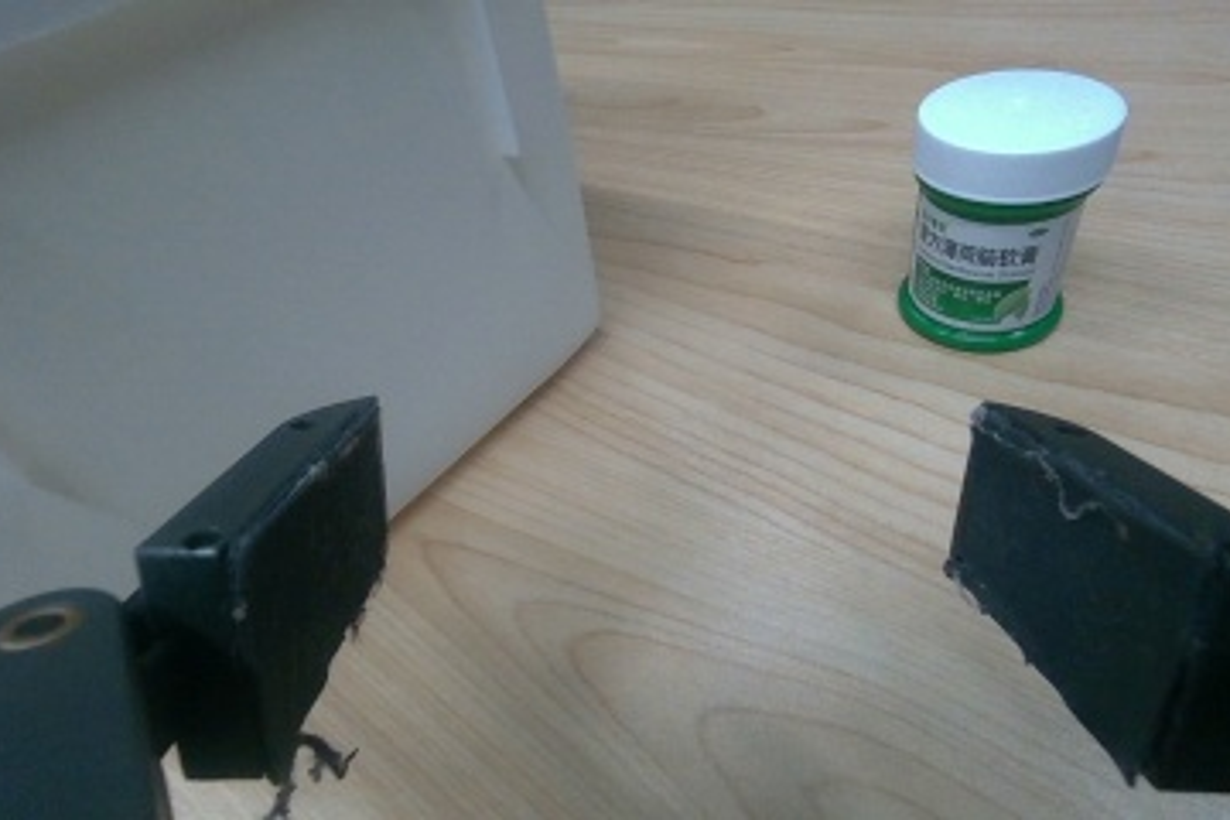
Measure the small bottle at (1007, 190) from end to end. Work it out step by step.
True span: about 6.5 cm
Edges: (975, 351), (1031, 70)
Span in the image = sqrt((1031 - 975)^2 + (351 - 70)^2) = 287 px
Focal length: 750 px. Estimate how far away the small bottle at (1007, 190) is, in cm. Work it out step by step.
Distance = focal length * true span / span in the image = 750 * 6.5 / 287 = 17.0 cm
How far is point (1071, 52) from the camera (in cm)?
29.1
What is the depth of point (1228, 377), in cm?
16.7
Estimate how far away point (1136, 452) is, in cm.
15.8
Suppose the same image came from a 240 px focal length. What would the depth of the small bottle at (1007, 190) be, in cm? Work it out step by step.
Distance = focal length * true span / span in the image = 240 * 6.5 / 287 = 5.4 cm
